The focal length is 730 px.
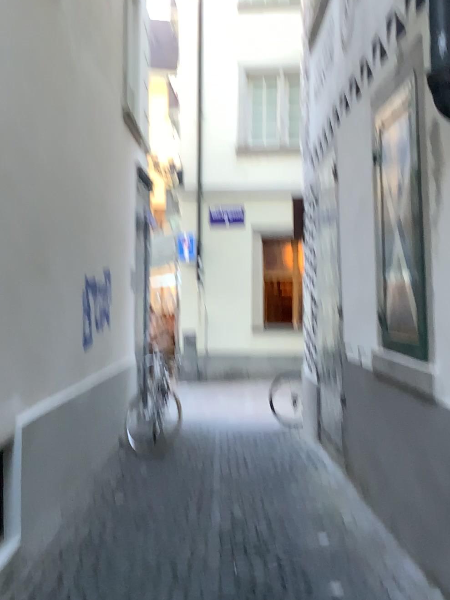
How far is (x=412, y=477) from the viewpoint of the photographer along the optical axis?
3.87 meters

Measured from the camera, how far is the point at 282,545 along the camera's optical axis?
4291mm

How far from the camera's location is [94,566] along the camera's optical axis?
3.92 m

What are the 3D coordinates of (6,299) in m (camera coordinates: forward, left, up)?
(3.65, 1.08, 0.00)

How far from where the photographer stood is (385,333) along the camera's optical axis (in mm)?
4481

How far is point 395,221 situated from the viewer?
4.16m

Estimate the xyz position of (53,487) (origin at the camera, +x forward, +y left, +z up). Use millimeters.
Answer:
(4527, 1039, -1141)

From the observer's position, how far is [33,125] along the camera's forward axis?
417 centimetres

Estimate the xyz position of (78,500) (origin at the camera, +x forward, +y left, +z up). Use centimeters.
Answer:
(502, 99, -136)

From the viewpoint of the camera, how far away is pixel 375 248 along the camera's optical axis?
468 centimetres

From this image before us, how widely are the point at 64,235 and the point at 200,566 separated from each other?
2369 millimetres

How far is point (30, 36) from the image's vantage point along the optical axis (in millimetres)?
4135

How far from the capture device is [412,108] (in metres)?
3.71
